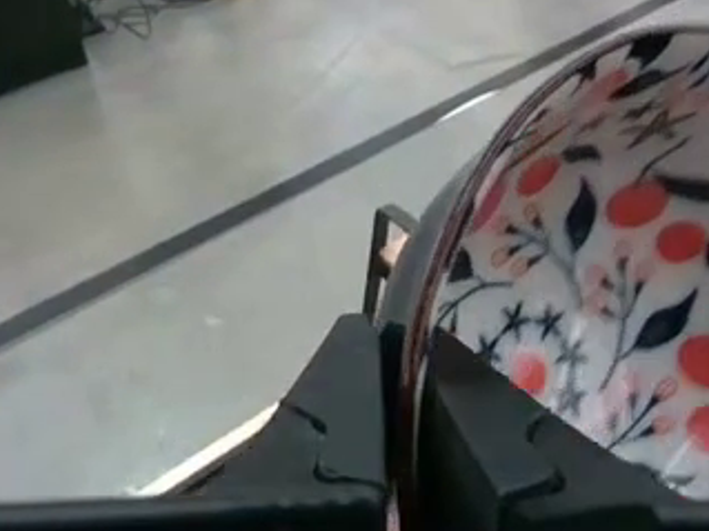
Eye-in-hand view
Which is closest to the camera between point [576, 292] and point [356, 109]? point [576, 292]
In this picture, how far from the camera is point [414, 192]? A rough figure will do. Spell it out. one hundred ninety-six centimetres
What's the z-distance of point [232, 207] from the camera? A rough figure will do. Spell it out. one hundred ninety-five centimetres
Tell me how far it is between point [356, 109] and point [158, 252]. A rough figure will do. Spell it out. eighty centimetres
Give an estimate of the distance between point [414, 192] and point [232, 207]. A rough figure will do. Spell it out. fifty centimetres
